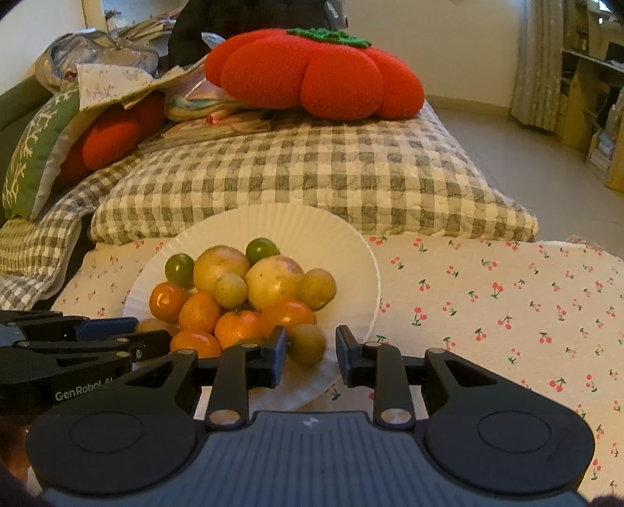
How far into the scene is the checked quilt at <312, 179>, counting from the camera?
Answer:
roughly 30.0 centimeters
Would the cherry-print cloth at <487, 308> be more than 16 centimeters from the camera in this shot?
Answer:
yes
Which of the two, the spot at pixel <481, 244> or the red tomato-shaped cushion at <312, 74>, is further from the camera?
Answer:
the red tomato-shaped cushion at <312, 74>
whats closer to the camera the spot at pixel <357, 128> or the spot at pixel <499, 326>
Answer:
the spot at pixel <499, 326>
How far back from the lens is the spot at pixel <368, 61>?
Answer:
roughly 32.0 centimeters
